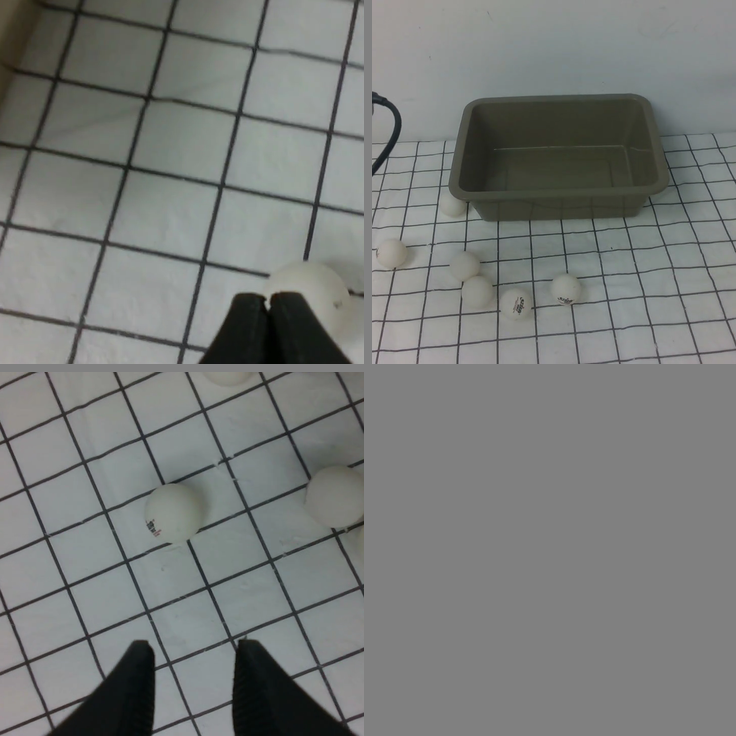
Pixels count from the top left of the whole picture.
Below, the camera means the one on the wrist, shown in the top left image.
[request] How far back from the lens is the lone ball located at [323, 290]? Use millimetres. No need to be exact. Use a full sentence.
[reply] In camera coordinates, the lone ball located at [323, 290] has a depth of 237 mm.
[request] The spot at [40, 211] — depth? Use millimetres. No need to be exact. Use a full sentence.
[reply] The distance between the lens and the spot at [40, 211] is 246 mm.
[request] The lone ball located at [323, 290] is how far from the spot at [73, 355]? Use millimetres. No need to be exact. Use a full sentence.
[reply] The distance of the spot at [73, 355] from the lone ball located at [323, 290] is about 103 mm.
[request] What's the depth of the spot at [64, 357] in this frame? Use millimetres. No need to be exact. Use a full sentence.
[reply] In camera coordinates, the spot at [64, 357] has a depth of 246 mm.
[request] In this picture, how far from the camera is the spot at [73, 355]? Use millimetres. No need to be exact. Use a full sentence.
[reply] From the lens, the spot at [73, 355] is about 246 mm away.
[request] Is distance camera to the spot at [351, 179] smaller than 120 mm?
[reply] nope
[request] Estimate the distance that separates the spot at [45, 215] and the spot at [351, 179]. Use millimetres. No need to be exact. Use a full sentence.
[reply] Between the spot at [45, 215] and the spot at [351, 179], the distance is 123 mm.
